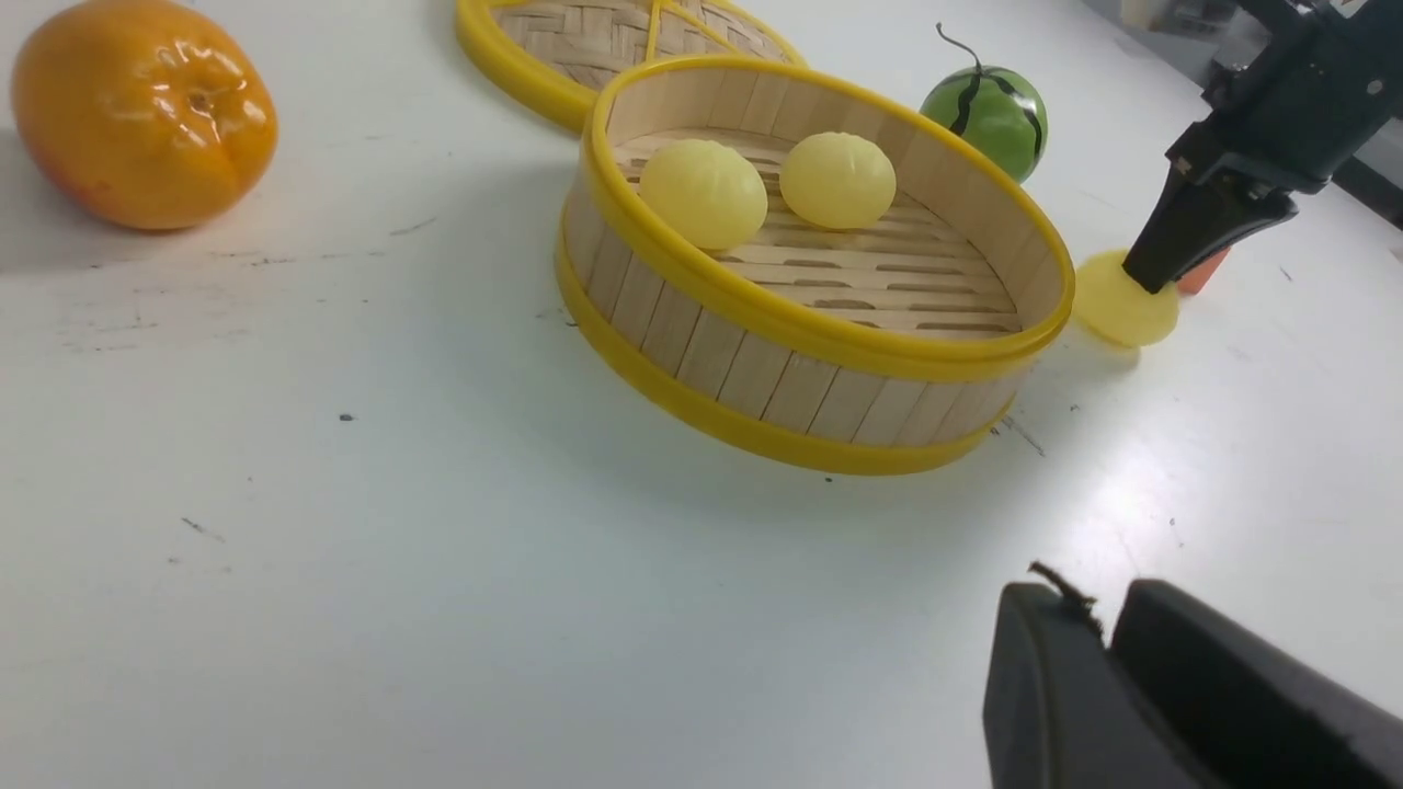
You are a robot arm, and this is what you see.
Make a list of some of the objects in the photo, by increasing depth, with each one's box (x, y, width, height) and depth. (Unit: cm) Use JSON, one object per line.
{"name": "orange pumpkin", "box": [11, 0, 266, 230], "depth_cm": 32.6}
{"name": "yellow bamboo steamer basket", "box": [556, 56, 518, 418], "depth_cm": 34.8}
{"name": "yellow bamboo steamer lid", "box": [457, 0, 348, 133], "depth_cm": 53.3}
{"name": "green round fruit", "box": [921, 66, 127, 117], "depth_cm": 53.5}

